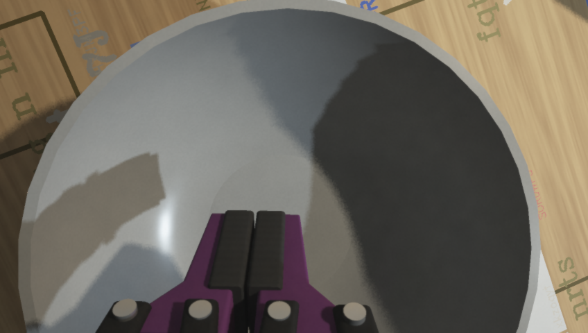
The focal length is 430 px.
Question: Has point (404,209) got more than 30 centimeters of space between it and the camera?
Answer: nope

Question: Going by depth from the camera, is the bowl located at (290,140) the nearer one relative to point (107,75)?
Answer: nope

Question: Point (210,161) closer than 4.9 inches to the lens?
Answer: nope

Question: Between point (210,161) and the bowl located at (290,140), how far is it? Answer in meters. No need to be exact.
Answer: Estimated: 0.03 meters.

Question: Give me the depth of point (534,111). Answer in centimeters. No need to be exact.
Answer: I'd say 18 centimeters.

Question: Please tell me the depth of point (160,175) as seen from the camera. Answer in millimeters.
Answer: It's roughly 153 millimeters from the lens.

